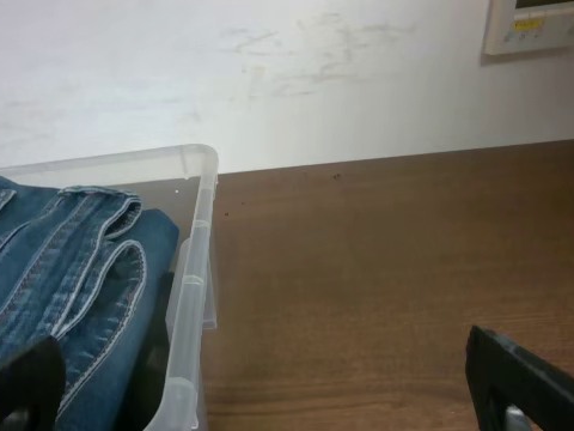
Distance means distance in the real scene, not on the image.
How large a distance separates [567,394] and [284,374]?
24.7 centimetres

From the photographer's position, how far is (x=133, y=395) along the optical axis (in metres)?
0.207

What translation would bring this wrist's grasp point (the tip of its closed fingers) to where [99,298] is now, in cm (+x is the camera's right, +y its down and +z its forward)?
(-9.9, 1.4, 12.2)

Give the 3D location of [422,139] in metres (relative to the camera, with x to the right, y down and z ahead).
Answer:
(0.209, -0.119, 0.628)

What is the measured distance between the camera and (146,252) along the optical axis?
25.8 centimetres

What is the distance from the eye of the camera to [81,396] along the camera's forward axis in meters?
0.177

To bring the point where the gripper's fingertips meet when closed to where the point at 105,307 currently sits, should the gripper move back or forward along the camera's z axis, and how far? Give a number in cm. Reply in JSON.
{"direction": "forward", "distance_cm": 11.9}

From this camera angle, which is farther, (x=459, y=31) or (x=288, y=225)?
(x=459, y=31)

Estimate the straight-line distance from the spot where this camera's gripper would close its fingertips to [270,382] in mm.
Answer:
212

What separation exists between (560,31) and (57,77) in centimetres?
68.5

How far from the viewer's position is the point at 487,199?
1.662 ft

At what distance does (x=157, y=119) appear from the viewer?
0.573 metres

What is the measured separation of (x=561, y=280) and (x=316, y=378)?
0.807ft

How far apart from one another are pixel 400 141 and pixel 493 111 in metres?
0.140

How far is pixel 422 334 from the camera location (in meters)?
0.322

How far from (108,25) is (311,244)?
1.322ft

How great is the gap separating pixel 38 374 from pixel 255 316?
0.914 ft

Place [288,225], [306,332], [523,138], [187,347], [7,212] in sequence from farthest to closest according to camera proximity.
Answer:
[523,138]
[288,225]
[306,332]
[7,212]
[187,347]

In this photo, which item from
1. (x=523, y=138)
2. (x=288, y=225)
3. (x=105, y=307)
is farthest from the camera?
(x=523, y=138)

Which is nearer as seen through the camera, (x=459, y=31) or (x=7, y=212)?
(x=7, y=212)

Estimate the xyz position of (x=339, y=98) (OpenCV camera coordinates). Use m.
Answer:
(0.075, -0.172, 0.583)

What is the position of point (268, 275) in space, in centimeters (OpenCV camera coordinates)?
(-2.0, 6.1, 39.5)

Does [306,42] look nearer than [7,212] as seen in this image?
No

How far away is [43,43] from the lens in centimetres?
50.6

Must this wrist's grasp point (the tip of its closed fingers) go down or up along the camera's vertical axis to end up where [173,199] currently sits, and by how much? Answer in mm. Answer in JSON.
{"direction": "up", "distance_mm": 49}

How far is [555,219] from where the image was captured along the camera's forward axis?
45.8cm

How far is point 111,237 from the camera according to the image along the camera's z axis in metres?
0.249
